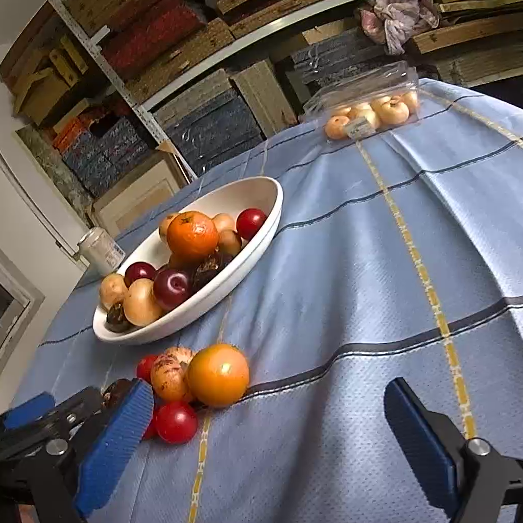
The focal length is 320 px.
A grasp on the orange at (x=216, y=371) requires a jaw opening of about 3.8 centimetres.
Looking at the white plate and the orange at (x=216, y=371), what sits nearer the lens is the orange.
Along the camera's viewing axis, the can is 51.0 centimetres out.
